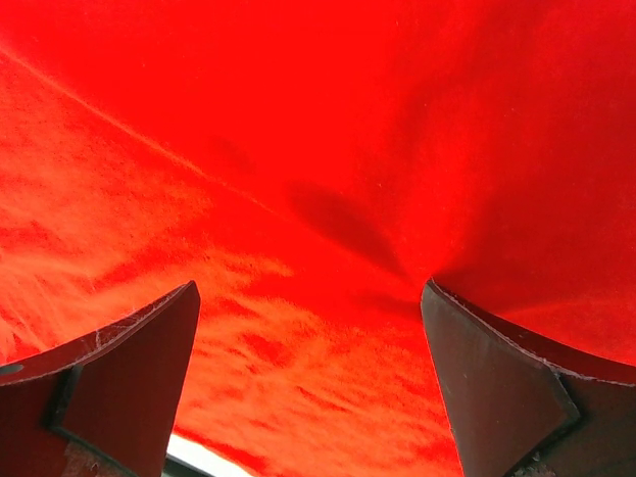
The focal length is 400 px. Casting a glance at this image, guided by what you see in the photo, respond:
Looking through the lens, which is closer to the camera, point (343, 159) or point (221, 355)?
point (343, 159)

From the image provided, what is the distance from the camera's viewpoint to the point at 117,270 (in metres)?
0.221

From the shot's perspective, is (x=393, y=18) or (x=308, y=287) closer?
(x=393, y=18)

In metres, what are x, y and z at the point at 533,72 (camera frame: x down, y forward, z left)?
(-0.043, 0.102, -0.055)

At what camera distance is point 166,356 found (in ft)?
0.382

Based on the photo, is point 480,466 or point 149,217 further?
point 149,217

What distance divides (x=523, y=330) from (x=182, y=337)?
101 mm

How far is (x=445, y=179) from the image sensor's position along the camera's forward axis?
0.124 meters

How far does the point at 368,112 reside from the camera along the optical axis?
0.126m

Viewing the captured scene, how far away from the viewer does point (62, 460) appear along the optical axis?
70mm

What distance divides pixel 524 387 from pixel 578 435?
0.053ft

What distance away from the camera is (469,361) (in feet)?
0.350

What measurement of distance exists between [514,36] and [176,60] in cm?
11.3

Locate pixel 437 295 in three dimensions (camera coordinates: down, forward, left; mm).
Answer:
(19, 132, -40)

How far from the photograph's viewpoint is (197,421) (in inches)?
10.32

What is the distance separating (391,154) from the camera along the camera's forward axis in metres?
0.129

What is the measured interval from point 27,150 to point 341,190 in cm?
17.7

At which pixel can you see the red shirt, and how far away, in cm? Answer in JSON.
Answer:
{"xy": [316, 198], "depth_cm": 14.7}
